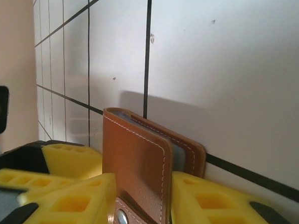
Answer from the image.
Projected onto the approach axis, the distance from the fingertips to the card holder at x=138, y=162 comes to 0.8 centimeters.
